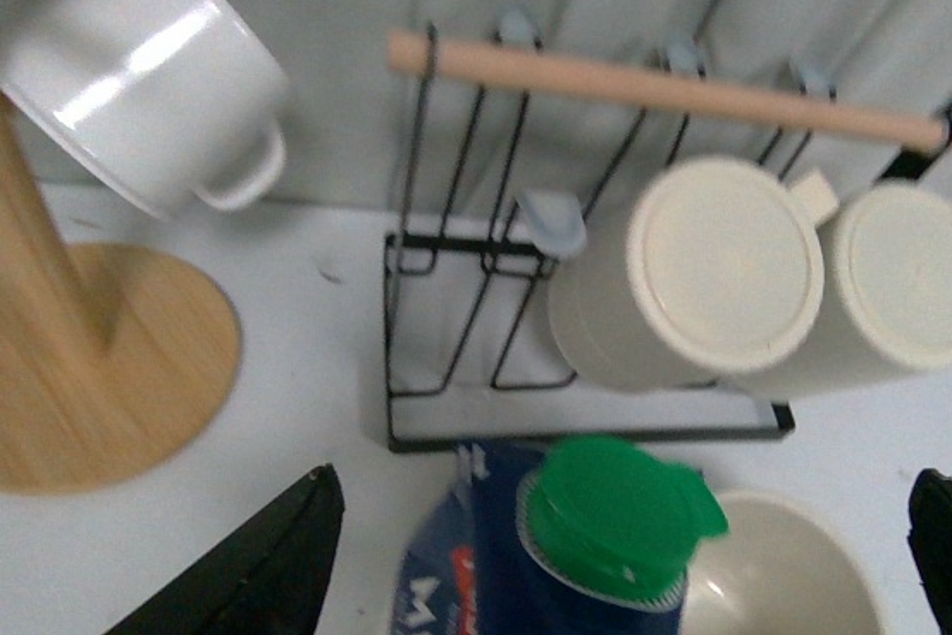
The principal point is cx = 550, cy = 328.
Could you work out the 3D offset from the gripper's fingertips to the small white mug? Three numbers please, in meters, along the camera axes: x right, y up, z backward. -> -0.133, 0.101, -0.107
